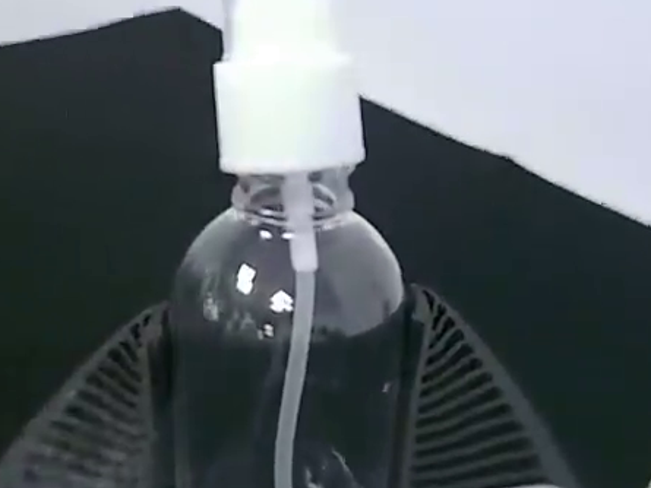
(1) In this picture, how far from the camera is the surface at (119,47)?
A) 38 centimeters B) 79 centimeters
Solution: A)
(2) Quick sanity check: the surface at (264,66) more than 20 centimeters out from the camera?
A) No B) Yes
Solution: A)
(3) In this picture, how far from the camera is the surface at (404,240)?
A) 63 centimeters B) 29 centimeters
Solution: B)
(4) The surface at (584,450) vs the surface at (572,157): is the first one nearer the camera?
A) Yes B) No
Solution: A)
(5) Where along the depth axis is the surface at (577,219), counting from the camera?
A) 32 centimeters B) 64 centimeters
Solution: A)
